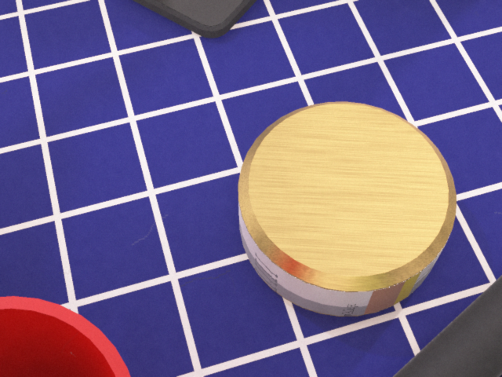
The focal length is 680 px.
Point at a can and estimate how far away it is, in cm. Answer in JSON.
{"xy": [344, 207], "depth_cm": 25.8}
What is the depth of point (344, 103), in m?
0.28
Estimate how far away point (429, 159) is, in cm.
26.8
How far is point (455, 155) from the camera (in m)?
0.31
